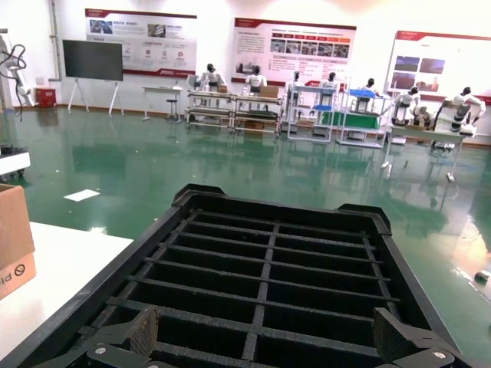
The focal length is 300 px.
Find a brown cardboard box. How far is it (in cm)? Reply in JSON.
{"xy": [18, 268], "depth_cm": 47.5}
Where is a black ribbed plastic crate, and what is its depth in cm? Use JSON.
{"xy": [255, 284], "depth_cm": 34.8}
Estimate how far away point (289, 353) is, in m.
0.267
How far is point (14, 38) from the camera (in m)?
5.374
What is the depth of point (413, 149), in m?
5.891
